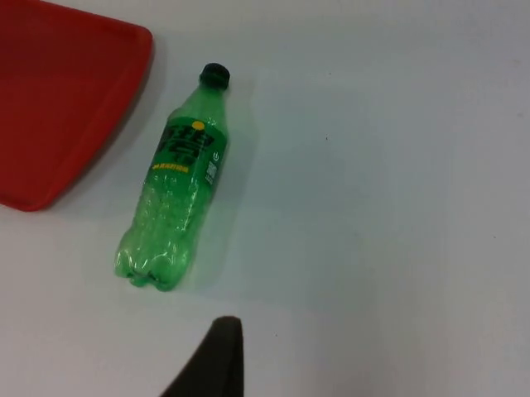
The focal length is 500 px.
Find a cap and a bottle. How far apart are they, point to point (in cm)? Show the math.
Cap: pixel (216, 74), depth ≈ 52.1 cm
Bottle: pixel (157, 247), depth ≈ 42.3 cm
Offset across the image ≈ 17.6 cm
Depth offset = 52.1 − 42.3 = 9.8 cm
Total distance = √(offset across the image² + depth offset²) = √(17.6² + 9.8²) = 20.1 cm
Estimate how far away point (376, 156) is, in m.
0.507
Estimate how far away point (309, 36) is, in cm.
58.9
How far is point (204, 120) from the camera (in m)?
0.471
